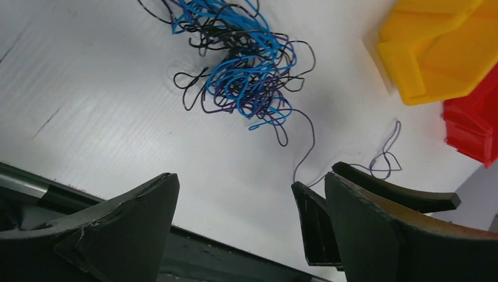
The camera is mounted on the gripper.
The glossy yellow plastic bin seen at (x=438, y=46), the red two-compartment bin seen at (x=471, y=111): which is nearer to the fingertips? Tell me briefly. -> the glossy yellow plastic bin
